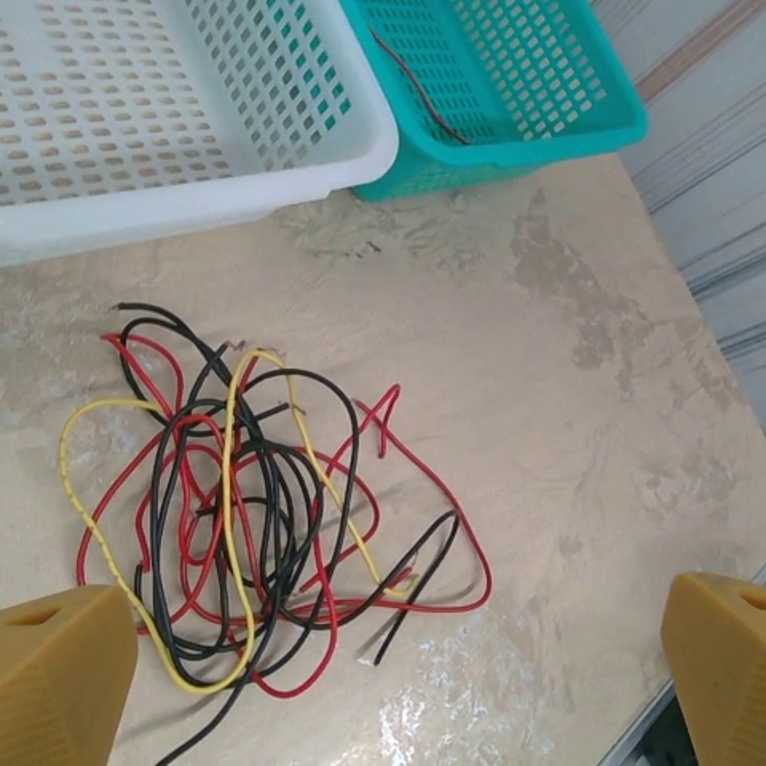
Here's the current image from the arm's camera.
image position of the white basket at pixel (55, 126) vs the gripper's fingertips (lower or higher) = higher
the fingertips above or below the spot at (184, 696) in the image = above
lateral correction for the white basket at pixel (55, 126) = left
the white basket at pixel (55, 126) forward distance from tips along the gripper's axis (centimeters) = 29.7
